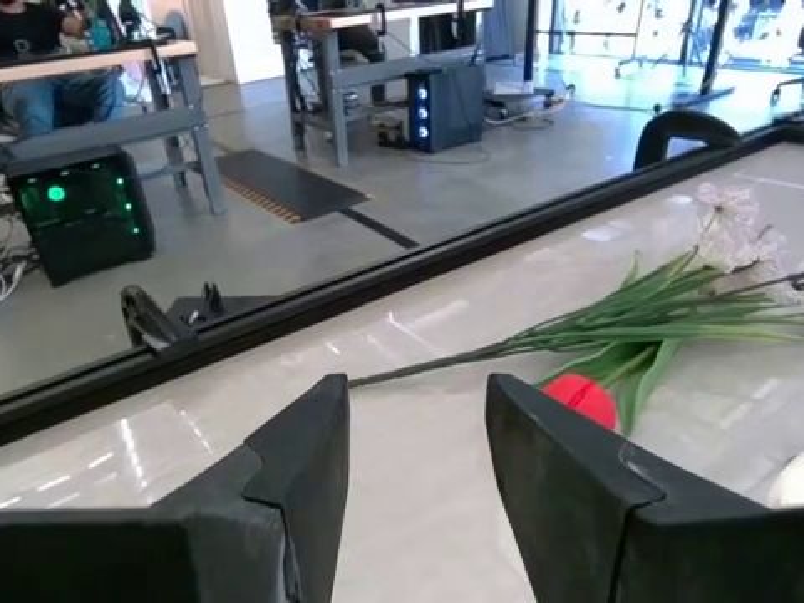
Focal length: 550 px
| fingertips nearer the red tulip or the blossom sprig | The red tulip |
